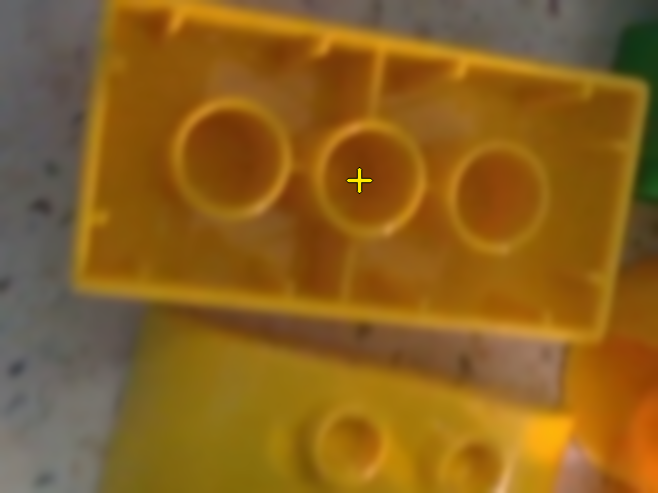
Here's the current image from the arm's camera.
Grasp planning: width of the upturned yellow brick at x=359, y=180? ~32 mm
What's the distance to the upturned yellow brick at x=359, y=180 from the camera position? ~101 mm
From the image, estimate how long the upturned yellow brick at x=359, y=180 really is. ~63 mm
